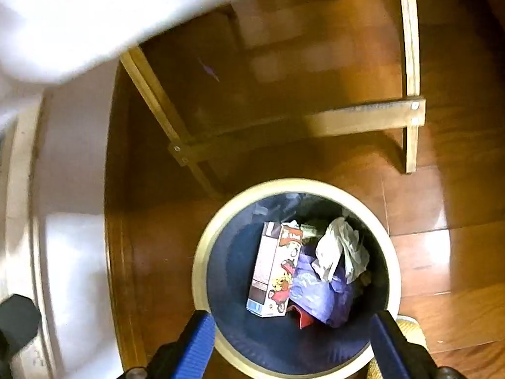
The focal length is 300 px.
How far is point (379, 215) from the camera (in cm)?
56.6
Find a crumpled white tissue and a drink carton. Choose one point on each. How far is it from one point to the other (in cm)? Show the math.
Crumpled white tissue: at (340, 249), depth ≈ 42.7 cm
Drink carton: at (275, 276), depth ≈ 44.4 cm
Offset across the image ≈ 10.2 cm
Depth offset = 44.4 - 42.7 = 1.7 cm
Straight-line distance = √(offset across the image² + depth offset²) = √(10.2² + 1.7²) = 10.3 cm
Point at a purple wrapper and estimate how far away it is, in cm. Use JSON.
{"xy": [318, 292], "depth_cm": 47.4}
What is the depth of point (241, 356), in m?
0.35
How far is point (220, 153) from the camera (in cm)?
49.1
